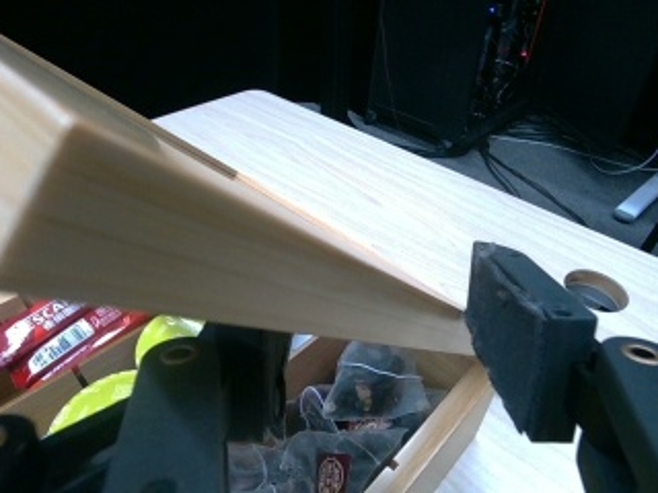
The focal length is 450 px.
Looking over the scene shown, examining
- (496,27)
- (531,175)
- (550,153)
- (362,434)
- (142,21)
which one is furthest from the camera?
(550,153)

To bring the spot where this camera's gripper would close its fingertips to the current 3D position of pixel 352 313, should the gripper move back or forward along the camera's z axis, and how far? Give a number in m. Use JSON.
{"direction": "back", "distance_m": 0.035}

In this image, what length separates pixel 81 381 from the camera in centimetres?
22.0

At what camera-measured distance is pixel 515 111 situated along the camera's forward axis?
196.5cm

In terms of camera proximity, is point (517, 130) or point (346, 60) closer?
point (346, 60)

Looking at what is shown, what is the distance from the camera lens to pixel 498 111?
1938 mm

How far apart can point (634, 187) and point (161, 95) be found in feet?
5.84

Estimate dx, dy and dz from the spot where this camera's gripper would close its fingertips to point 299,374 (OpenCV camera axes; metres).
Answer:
(-0.027, 0.059, 0.116)

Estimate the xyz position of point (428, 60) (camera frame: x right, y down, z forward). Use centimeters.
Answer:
(36.1, -67.2, 159.7)

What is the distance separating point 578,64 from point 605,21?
0.591ft

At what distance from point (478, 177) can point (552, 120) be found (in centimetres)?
62.9

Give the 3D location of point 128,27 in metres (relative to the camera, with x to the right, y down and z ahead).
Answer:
(-0.551, -0.603, 1.239)

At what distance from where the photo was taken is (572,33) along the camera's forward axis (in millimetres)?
1767

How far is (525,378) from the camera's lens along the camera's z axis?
0.244 feet

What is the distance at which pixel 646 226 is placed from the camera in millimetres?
1531

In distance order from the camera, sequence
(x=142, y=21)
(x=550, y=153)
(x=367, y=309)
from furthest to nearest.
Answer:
(x=550, y=153) → (x=142, y=21) → (x=367, y=309)

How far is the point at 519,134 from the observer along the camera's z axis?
2.04 metres

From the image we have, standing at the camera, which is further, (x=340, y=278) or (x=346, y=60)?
(x=346, y=60)

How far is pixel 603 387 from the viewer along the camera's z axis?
62 millimetres

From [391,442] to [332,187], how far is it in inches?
12.41

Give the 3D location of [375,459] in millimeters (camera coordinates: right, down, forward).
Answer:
(20, 92, 192)

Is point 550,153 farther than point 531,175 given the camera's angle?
Yes

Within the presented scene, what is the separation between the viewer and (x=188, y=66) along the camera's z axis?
1412mm

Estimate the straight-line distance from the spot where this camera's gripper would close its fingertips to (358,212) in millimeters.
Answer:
336

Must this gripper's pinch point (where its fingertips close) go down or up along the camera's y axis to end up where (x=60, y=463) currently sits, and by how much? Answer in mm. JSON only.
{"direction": "down", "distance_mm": 22}

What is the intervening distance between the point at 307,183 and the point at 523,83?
195.5 centimetres

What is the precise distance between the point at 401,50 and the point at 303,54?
1.260 feet
